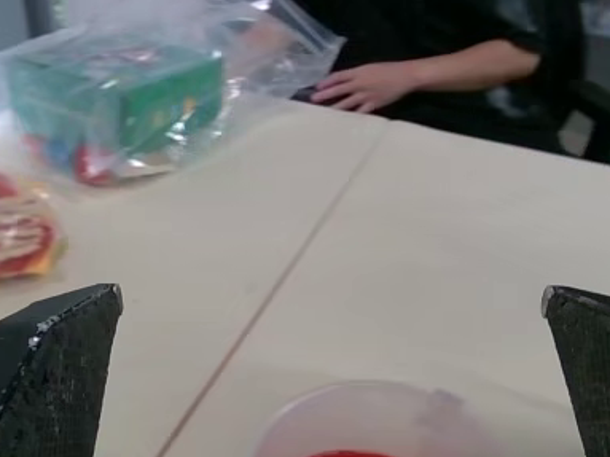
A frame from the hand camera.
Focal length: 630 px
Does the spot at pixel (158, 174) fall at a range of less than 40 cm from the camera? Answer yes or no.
no
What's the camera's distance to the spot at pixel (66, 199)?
52.6 cm
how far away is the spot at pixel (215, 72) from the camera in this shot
61.9 cm
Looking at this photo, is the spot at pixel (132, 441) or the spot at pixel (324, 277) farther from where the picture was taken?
the spot at pixel (324, 277)
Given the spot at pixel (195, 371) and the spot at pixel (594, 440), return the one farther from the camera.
the spot at pixel (195, 371)
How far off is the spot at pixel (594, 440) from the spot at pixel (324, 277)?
37.7 cm
